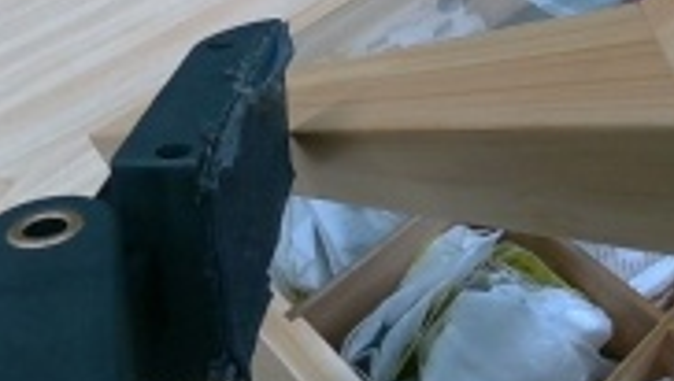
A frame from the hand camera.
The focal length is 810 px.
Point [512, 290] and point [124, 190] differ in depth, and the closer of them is point [124, 190].
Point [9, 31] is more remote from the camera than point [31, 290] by 13.6 inches.
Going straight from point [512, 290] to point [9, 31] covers 12.2 inches.
